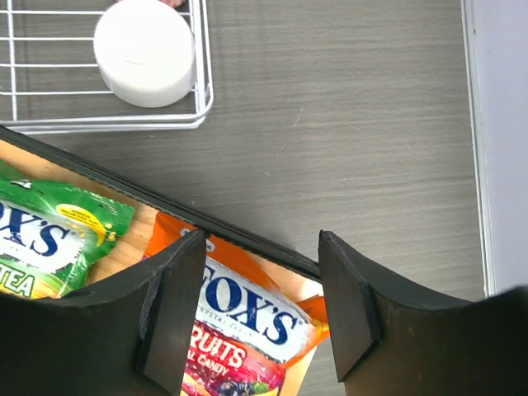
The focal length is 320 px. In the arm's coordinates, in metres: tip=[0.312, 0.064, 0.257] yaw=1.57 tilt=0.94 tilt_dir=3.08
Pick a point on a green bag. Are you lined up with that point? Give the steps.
Green bag: pixel (54, 268)
Where the gripper would land if it went straight down: (243, 225)
Error right in the image ≈ -0.121 m
Error up in the image ≈ -0.024 m
Image right, in the arm's axes = (cos(yaw), sin(yaw)) = (cos(1.57), sin(1.57)) = (0.001, 1.000)
Image up, in the arm's axes = (-sin(yaw), cos(yaw)) = (-1.000, 0.001)
Move = error right * image right + error up * image up = -0.121 * (0.001, 1.000) + (-0.024) * (-1.000, 0.001) = (0.024, -0.121) m
Goal = tip + move = (0.312, 0.064) + (0.024, -0.121) = (0.336, -0.057) m
Length of the move = sqrt(0.024^2 + (-0.121)^2) = 0.123 m
Lined up (within 0.02 m)? 0.123 >= 0.02, so no
